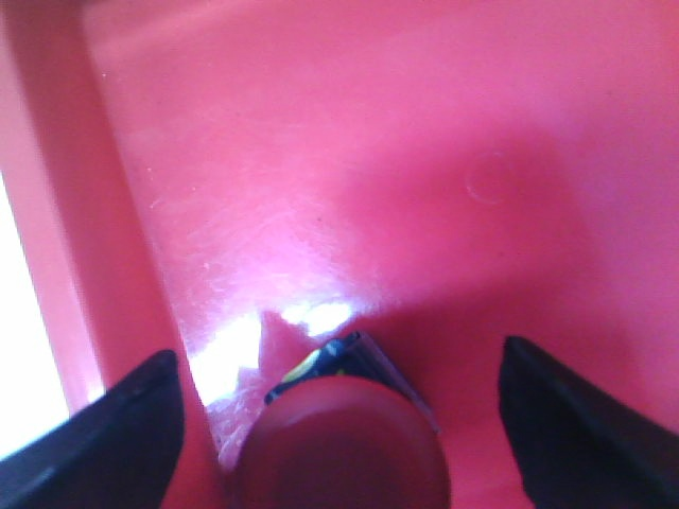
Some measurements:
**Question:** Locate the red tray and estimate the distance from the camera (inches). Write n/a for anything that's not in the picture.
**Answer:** 371,160, 7 inches

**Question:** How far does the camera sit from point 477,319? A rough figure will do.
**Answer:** 6 inches

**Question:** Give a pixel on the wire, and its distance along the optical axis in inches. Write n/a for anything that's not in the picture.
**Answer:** n/a

